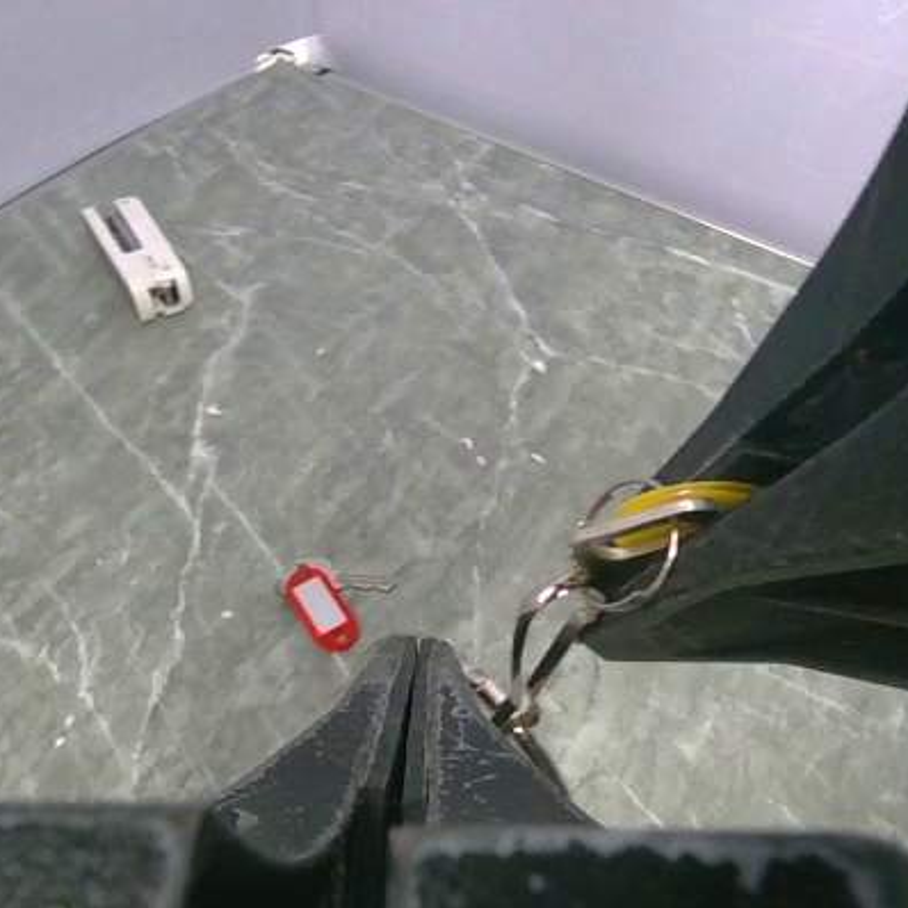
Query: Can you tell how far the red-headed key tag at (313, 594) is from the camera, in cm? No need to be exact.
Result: roughly 44 cm
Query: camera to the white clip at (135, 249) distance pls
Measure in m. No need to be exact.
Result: roughly 0.56 m
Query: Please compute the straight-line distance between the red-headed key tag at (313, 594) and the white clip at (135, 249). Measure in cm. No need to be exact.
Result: roughly 28 cm
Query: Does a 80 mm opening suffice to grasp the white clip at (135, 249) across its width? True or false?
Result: true
